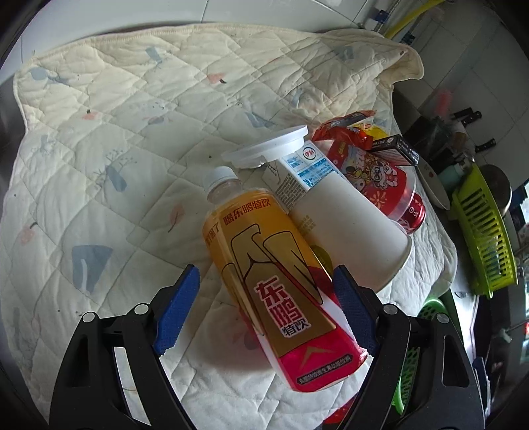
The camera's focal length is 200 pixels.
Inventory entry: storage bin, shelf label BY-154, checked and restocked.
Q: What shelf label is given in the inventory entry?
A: BY-154
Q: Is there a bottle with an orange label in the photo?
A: Yes, there is.
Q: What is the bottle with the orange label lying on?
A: It is lying on a cream-coloured quilted cloth with a faint pattern.
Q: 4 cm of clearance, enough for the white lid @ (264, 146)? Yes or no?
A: Yes
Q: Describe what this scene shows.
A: A bottle with an orange and red label lies on a pale quilted cloth, close to a dark two-fingered gripper. Behind it is a cluster of other items, including a white cylindrical container and a red one. Green baskets can be seen off to the right.
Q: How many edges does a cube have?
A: A cube has twelve edges.
